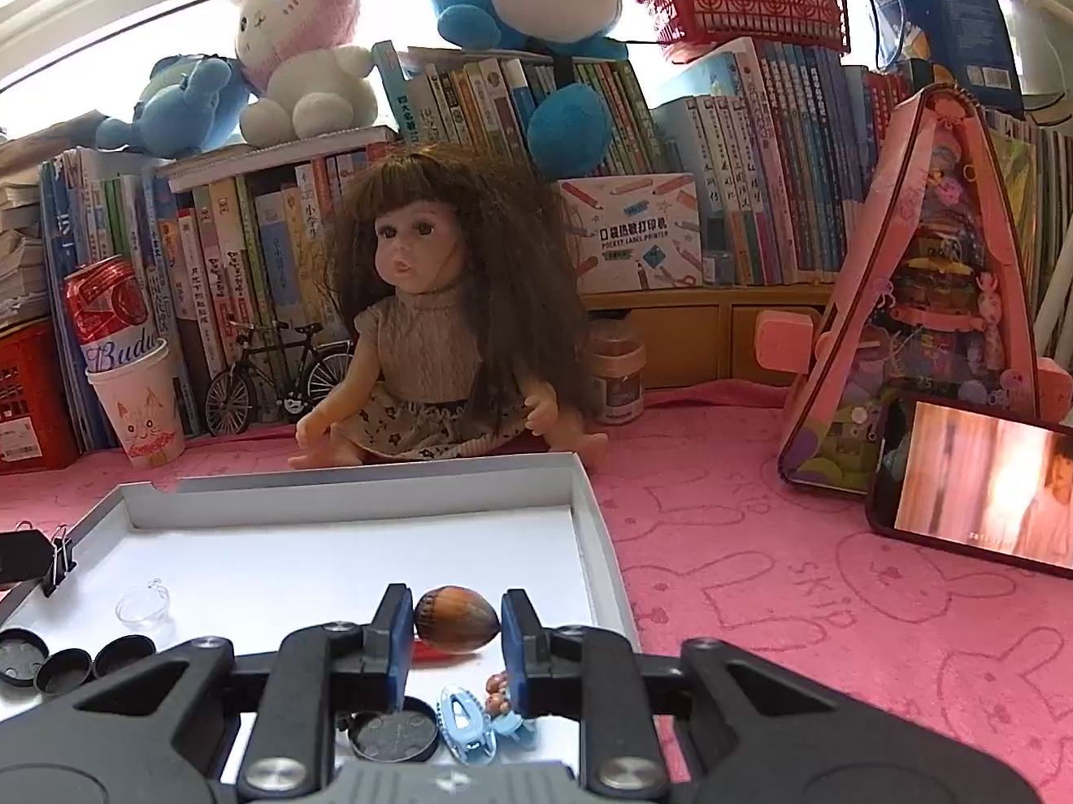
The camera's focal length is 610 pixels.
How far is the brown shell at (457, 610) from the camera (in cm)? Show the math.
True size ≈ 1.7 cm
Opposite edges: (457, 586), (457, 654)
Size in the image = 654 - 586 = 68 px
Distance = focal length * true size / size in the image = 610 * 1.7 / 68 = 15.2 cm
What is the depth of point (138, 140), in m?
0.477
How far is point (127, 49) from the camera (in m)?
0.568
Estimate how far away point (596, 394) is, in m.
0.440
